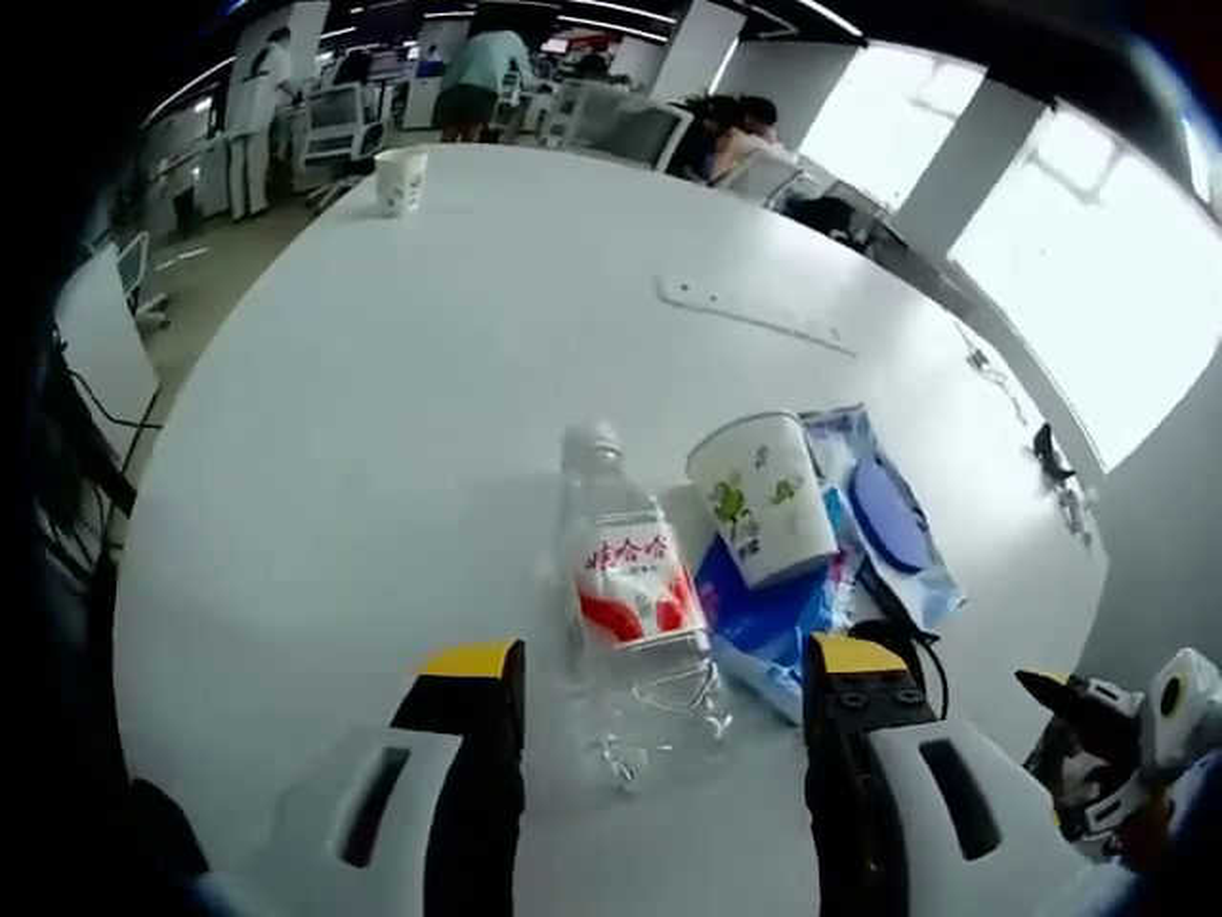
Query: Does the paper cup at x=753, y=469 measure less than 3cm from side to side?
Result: no
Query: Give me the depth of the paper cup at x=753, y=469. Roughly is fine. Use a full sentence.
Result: From the viewpoint of this photo, the paper cup at x=753, y=469 is 20cm away.
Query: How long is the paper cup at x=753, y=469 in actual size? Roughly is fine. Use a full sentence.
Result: In the real world, the longest dimension of the paper cup at x=753, y=469 is about 8cm.
